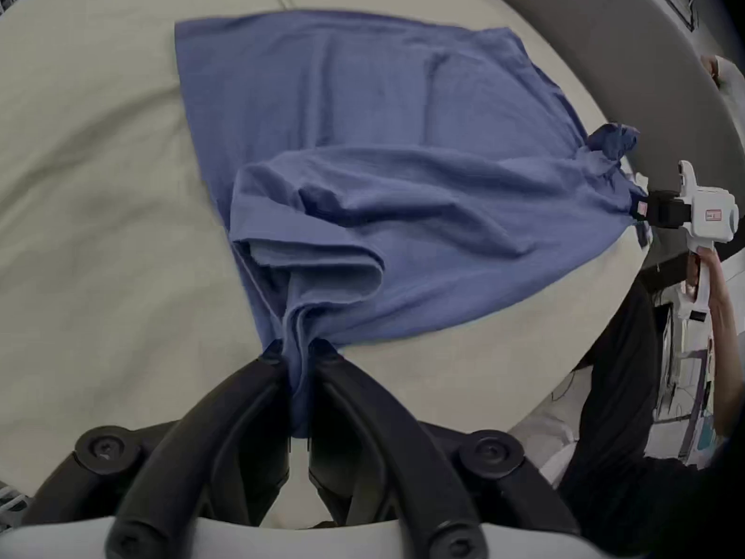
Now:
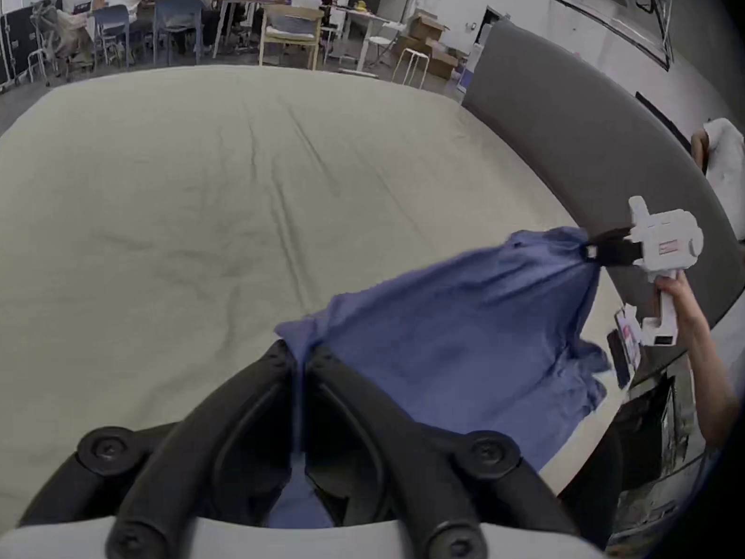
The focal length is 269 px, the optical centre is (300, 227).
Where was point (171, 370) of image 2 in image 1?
[147, 69]
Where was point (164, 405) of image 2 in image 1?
[131, 99]
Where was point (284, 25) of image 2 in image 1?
out of view
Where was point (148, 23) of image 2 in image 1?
out of view
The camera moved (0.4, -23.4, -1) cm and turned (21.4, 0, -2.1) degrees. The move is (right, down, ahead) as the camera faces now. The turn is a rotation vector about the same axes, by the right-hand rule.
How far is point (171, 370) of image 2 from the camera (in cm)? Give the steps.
Match in image 1: (147, 69)
Lens distortion: too large to triangulate
Depth: about 25.4 cm
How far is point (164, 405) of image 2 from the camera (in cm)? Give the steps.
Match in image 1: (131, 99)
Lens distortion: too large to triangulate
Depth: about 22.6 cm
